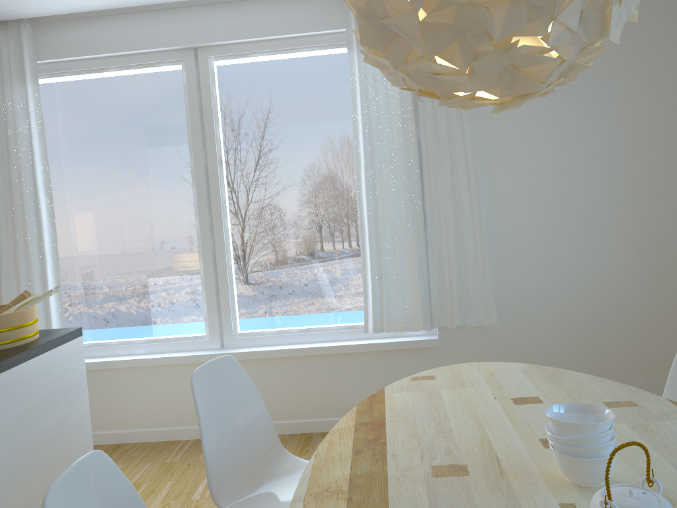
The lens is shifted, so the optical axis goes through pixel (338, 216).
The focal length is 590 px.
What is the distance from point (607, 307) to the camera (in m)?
3.51

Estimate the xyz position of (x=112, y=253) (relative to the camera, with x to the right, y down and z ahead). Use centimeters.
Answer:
(-147, 24, 380)

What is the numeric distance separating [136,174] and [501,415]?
2822 millimetres

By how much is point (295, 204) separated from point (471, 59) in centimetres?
267

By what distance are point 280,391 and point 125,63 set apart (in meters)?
2.29

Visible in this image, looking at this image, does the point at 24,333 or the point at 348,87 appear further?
the point at 348,87

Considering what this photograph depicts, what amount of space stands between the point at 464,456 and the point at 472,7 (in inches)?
44.1

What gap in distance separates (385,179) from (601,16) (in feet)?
7.96

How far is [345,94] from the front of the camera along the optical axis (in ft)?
12.0

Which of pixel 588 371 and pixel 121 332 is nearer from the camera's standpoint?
pixel 588 371

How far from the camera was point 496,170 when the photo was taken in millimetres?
3528

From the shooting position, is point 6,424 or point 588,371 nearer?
point 6,424

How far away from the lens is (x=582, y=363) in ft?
11.6

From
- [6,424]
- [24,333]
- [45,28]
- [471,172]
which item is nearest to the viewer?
[6,424]

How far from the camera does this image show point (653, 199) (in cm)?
347

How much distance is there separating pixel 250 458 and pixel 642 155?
281 centimetres

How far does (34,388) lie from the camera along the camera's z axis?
2278 mm

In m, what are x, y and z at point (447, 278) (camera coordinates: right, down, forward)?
(0.65, 0.36, 3.47)

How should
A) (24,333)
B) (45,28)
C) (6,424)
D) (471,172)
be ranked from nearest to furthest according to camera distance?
(6,424) → (24,333) → (471,172) → (45,28)

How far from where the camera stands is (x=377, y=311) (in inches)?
138

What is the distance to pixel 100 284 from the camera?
12.5ft

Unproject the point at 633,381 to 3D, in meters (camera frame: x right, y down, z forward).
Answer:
(1.77, 0.99, 3.51)

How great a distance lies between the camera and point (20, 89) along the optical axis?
367 centimetres
